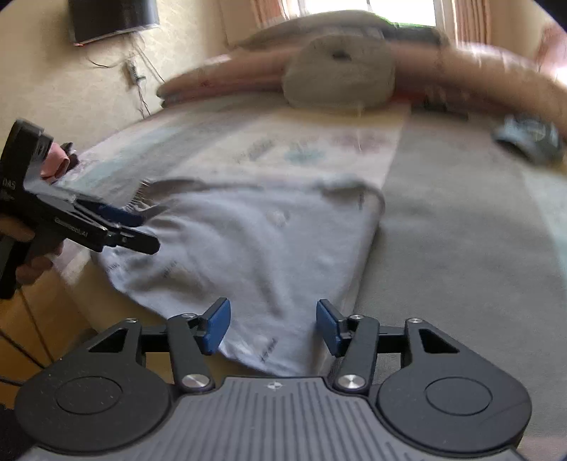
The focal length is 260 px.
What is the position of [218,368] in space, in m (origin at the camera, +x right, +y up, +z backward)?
(-0.041, -0.089, -0.170)

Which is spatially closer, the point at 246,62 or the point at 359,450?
the point at 359,450

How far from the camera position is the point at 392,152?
1.266 feet

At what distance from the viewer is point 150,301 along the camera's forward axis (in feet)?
0.69

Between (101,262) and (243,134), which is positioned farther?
(243,134)

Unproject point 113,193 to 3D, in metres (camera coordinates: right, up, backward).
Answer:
(-0.316, 0.097, -0.437)

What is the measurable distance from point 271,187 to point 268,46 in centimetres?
90.2

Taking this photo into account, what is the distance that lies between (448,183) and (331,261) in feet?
0.75

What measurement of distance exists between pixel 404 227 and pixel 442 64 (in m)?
0.69

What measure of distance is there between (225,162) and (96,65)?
1.72m

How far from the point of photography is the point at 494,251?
19.3 cm

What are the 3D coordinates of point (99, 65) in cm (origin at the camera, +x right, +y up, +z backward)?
(-120.5, 121.5, -118.3)

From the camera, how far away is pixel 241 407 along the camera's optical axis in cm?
4.6

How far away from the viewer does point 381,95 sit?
1.790 feet

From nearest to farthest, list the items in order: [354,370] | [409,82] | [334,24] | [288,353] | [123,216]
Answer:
[354,370]
[288,353]
[123,216]
[409,82]
[334,24]

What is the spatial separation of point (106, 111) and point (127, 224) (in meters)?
1.71

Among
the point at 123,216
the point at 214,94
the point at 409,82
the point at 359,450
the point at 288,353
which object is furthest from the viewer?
the point at 214,94

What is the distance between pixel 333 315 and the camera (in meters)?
0.11

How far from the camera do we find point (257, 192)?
12.48 inches

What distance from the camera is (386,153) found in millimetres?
387

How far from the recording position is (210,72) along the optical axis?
974 millimetres

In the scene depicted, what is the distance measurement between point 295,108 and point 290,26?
495mm

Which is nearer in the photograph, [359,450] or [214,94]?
[359,450]
